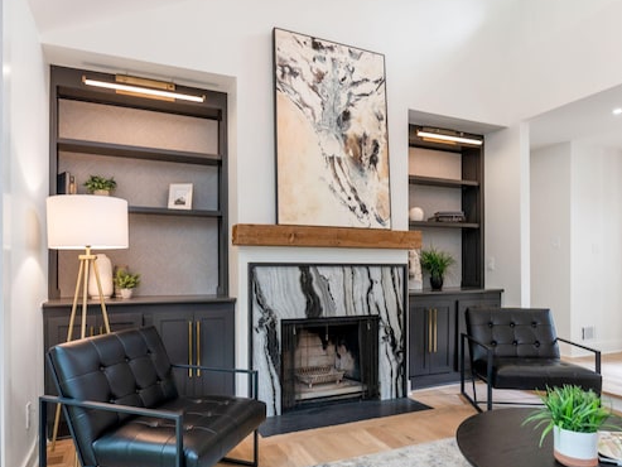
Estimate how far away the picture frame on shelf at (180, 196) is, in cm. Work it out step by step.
Endpoints: (180, 183), (180, 209)
Physical size: about 22.4 cm
Size in the image = 209 - 183 = 26 px
Focal length: about 420 px
Depth = focal length * physical size / size in the image = 420 * 22.4 / 26 = 361.8 cm
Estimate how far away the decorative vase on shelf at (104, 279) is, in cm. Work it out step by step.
Endpoints: (97, 254), (97, 300)
Physical size: about 35.1 cm
Size in the image = 300 - 254 = 46 px
Depth = focal length * physical size / size in the image = 420 * 35.1 / 46 = 320.5 cm
